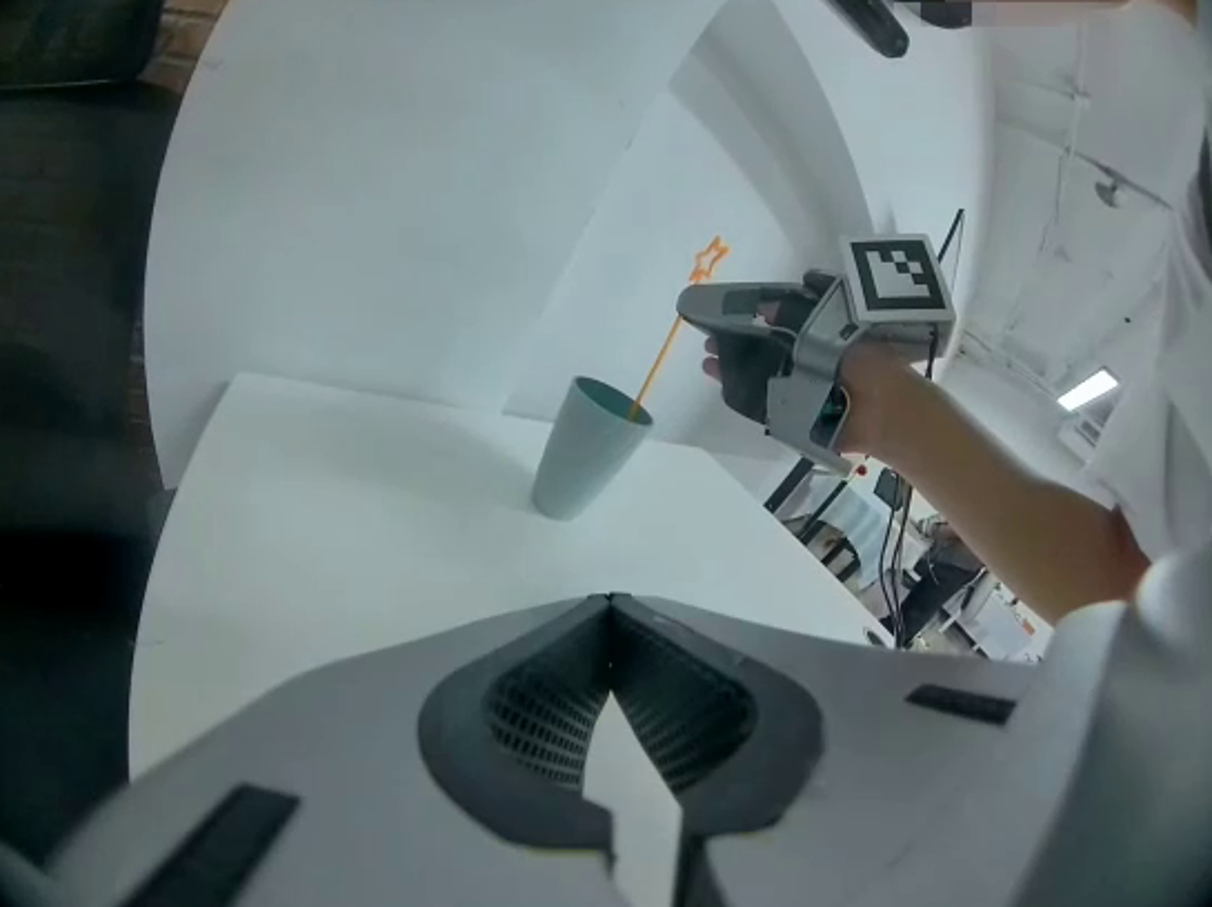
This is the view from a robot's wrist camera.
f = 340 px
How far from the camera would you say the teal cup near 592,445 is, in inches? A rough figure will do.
Approx. 11 in

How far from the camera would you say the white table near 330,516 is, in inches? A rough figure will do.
Approx. 8 in

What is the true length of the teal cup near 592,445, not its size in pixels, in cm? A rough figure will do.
Approx. 13 cm

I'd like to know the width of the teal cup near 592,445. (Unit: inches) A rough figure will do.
Approx. 3 in

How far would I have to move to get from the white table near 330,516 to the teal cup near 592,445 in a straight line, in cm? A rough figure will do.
Approx. 20 cm

